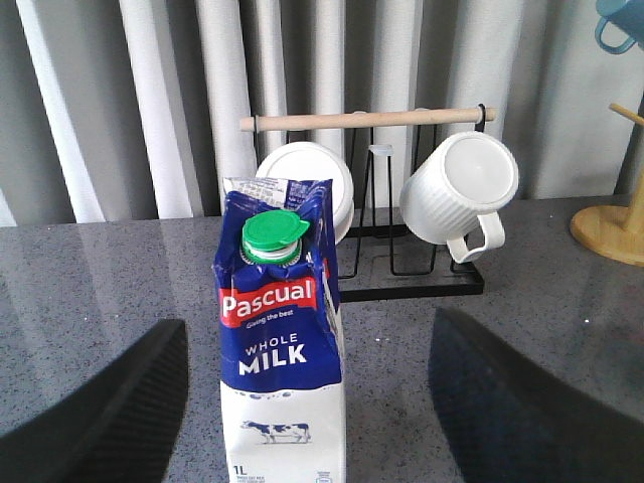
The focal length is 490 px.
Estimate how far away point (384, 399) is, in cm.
39.3
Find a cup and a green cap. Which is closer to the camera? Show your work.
Cup: pixel (468, 178), depth ≈ 42.2 cm
Green cap: pixel (272, 230), depth ≈ 24.4 cm
Depths: 24.4 < 42.2
Answer: green cap
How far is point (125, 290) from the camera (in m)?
0.52
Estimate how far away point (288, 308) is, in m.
0.25
